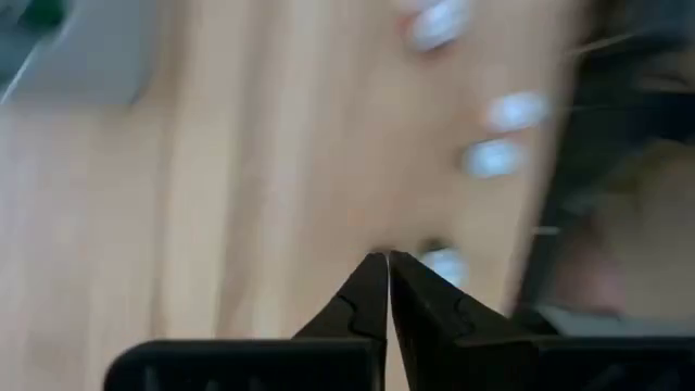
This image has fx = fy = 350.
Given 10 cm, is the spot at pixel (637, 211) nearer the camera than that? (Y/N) N.
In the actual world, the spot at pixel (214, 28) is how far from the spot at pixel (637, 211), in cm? Close to 26.5 cm.
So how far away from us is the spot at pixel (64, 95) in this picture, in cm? It's about 22.3 cm away.
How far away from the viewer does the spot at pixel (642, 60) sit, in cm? Roughly 14.5 cm from the viewpoint.
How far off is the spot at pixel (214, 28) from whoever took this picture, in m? 0.205 m, roughly.
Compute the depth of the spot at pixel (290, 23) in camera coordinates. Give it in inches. 7.8 in.
